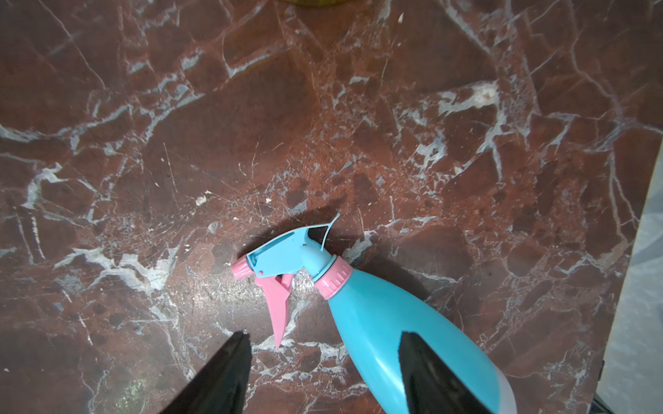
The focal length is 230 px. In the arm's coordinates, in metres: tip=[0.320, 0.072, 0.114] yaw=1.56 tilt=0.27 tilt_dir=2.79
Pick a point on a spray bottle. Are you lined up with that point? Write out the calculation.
Spray bottle: pixel (376, 311)
Where the gripper would land: (315, 254)
Error right in the image ≈ 0.042 m
Error up in the image ≈ -0.033 m
Image right, in the arm's axes = (cos(yaw), sin(yaw)) = (cos(1.56), sin(1.56)) = (0.011, 1.000)
Image up, in the arm's axes = (-sin(yaw), cos(yaw)) = (-1.000, 0.011)
Move = error right × image right + error up × image up = 0.042 × (0.011, 1.000) + (-0.033) × (-1.000, 0.011) = (0.033, 0.042) m
Target = tip + move = (0.320, 0.072) + (0.033, 0.042) = (0.353, 0.114) m
Distance to move = √(0.033² + 0.042²) = 0.053 m
Lined up (within 0.02 m)? 0.053 ≥ 0.02, so no
